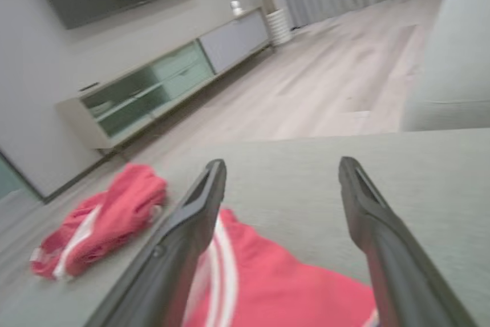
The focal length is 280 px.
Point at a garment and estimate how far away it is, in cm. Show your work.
Location: (120, 211)
Endpoints: (40, 275), (159, 177)
Apparent span = √((159 − 40)² + (275 − 177)²) = 154 px
True span ≈ 19.9 cm
Depth = focal length × true span ÷ apparent span = 280 × 19.9 ÷ 154 = 36.2 cm
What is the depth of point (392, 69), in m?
1.463
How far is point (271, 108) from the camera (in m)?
1.669
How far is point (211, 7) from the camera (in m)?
2.761
